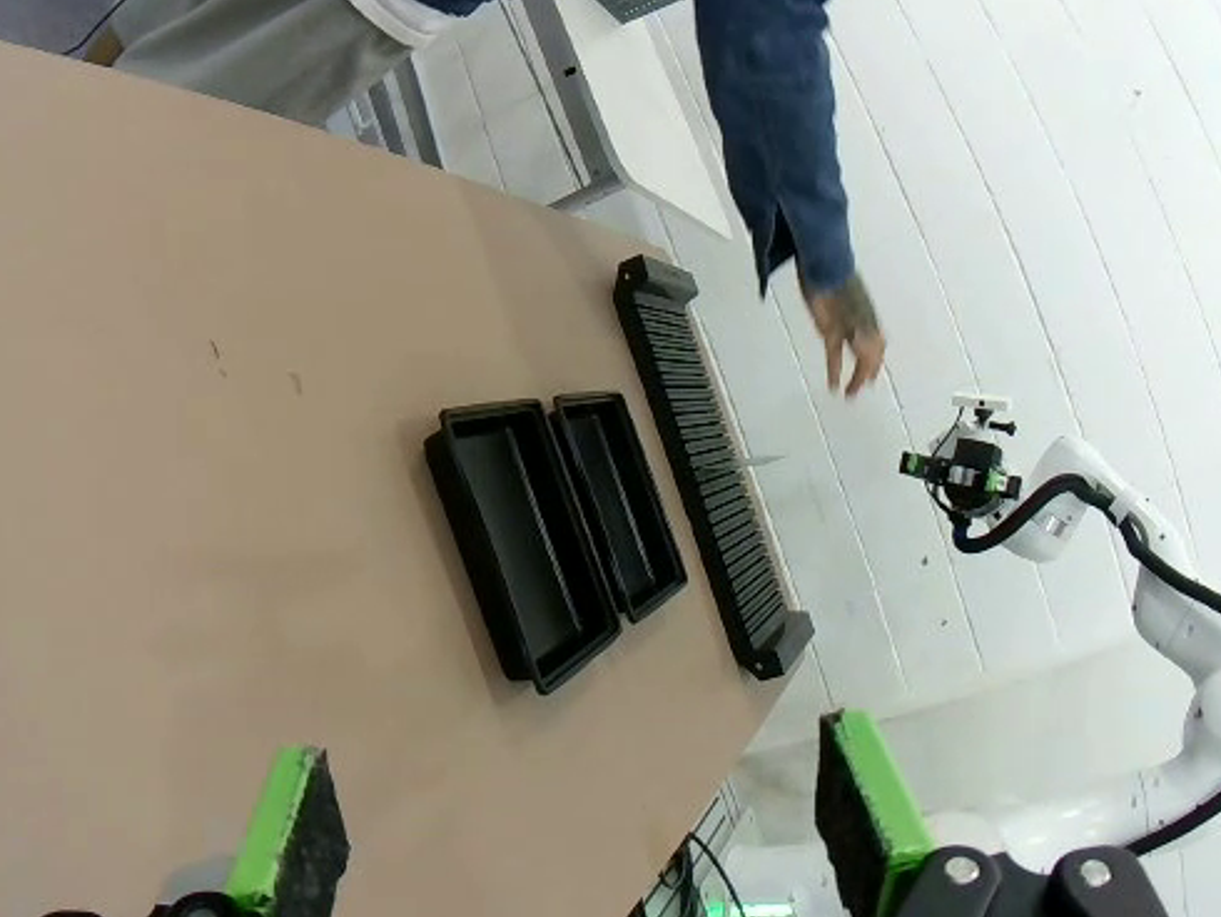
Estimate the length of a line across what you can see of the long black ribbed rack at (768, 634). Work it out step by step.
Physical size ≈ 47.9 cm
Opposite edges: (643, 258), (783, 671)
Apparent size = √((783 - 643)² + (671 - 258)²) = 436 px
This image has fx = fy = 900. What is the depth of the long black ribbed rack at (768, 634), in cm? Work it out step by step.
Depth = focal length · physical size / apparent size = 900 · 47.9 / 436 = 98.9 cm
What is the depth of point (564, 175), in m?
2.405
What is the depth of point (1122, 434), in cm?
178.0
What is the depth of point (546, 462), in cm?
66.4
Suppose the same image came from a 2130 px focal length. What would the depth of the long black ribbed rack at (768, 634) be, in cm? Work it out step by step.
Depth = focal length · physical size / apparent size = 2130 · 47.9 / 436 = 234.0 cm
